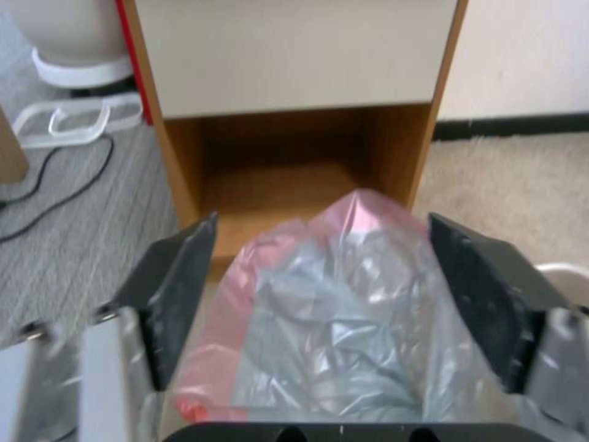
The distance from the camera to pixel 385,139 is 23.0 in.
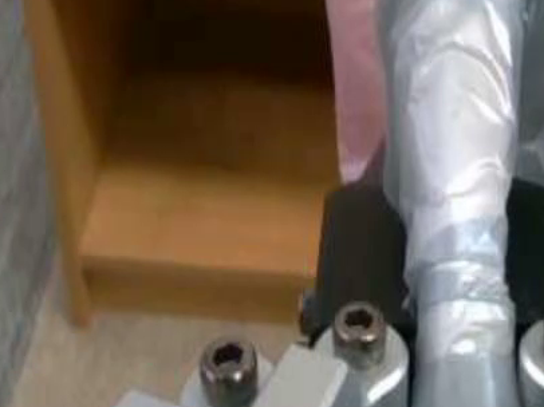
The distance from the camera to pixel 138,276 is 21.7 in.
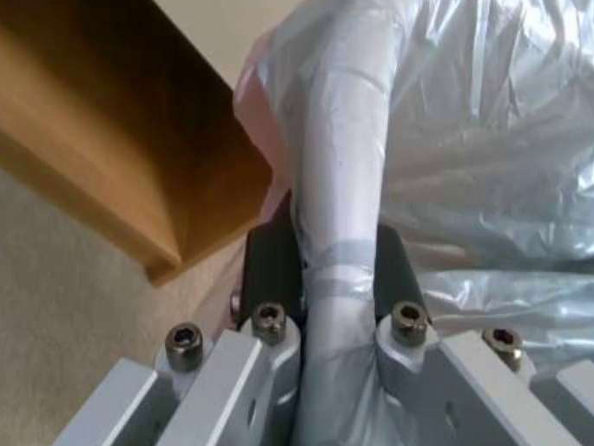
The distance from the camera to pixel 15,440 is 15.4 in.
